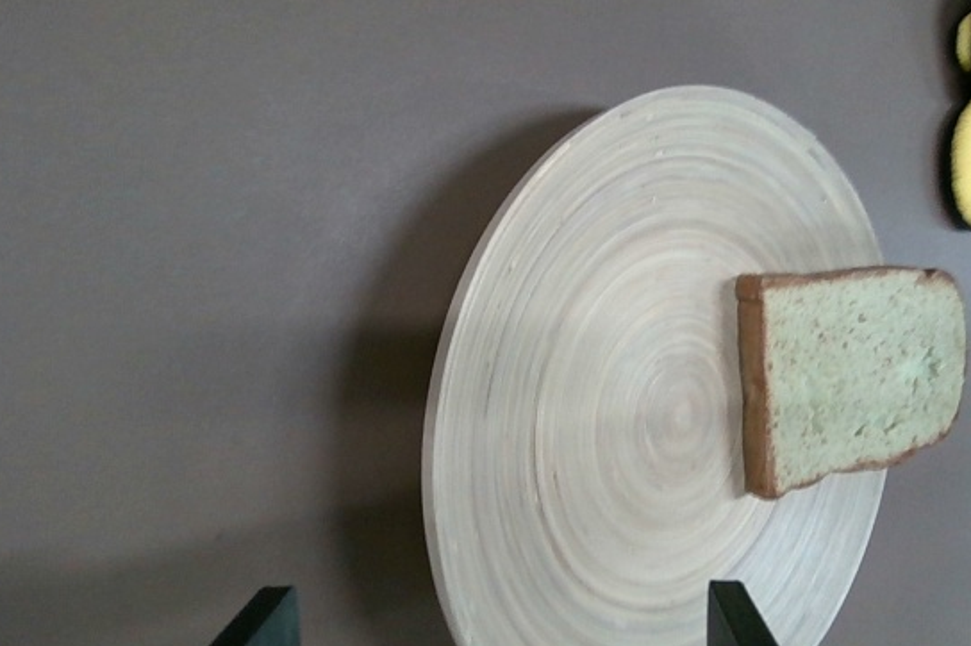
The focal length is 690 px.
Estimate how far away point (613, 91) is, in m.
0.32
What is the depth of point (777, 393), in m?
0.35
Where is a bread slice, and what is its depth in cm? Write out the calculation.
Position in the image: (852, 354)
Edge pixels: (847, 270), (859, 468)
Size in the image = sqrt((859 - 847)^2 + (468 - 270)^2) = 198 px
Physical size: about 10.8 cm
Depth = focal length * physical size / size in the image = 690 * 10.8 / 198 = 37.6 cm
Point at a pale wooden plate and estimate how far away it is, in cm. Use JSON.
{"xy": [582, 488], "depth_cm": 30.4}
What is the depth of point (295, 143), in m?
0.24
